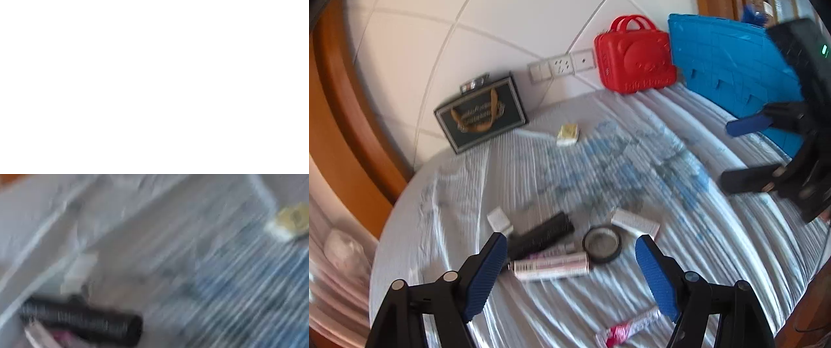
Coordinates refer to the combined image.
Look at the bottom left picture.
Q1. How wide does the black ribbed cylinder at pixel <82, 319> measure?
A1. 0.038 meters

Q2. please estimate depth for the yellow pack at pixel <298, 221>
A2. 0.448 meters

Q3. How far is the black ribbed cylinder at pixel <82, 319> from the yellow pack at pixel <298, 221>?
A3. 0.297 meters

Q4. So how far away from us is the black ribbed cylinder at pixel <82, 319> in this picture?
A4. 0.350 meters

